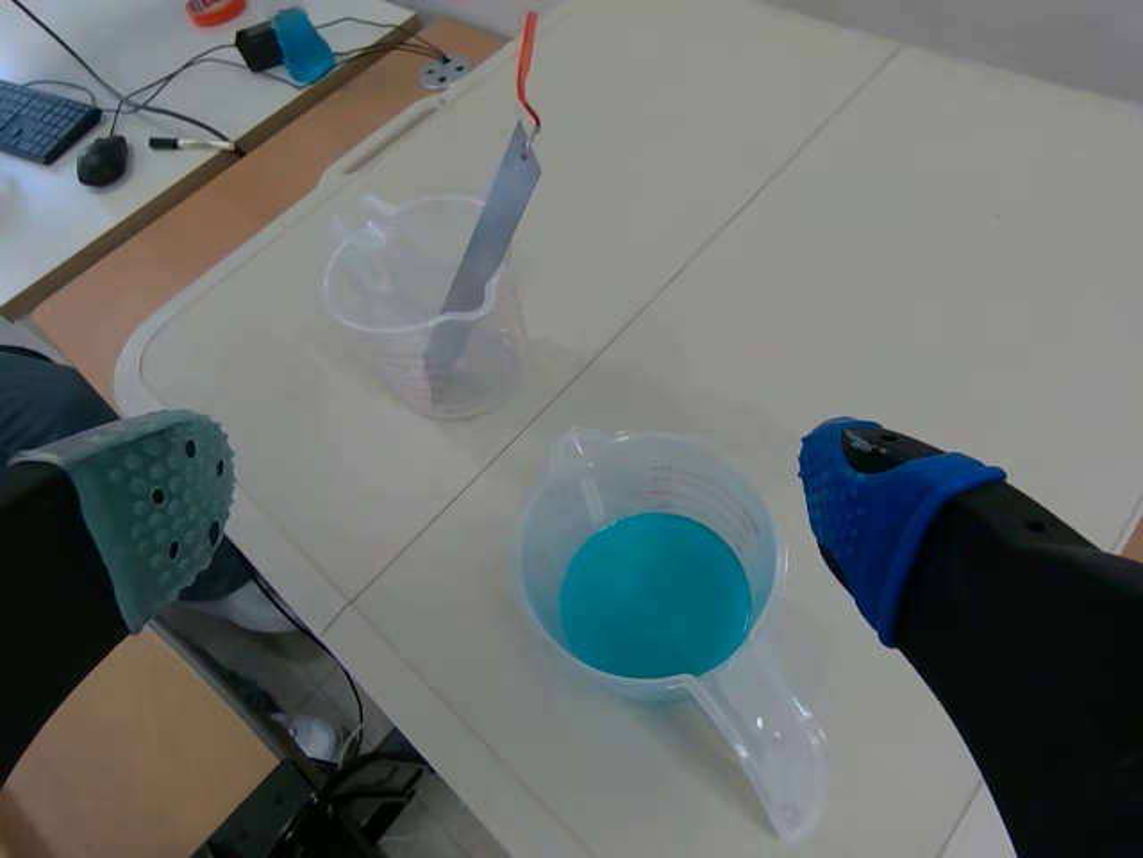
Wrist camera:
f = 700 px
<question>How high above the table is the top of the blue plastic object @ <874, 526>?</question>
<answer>231 mm</answer>
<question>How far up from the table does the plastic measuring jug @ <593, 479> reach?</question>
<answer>86 mm</answer>
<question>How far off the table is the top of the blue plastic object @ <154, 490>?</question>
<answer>250 mm</answer>
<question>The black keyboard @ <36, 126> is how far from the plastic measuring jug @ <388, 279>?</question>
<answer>998 mm</answer>
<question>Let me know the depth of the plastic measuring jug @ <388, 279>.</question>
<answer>370 mm</answer>
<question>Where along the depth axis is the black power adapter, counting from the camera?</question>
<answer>981 mm</answer>
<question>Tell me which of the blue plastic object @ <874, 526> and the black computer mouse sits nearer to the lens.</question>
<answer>the blue plastic object</answer>
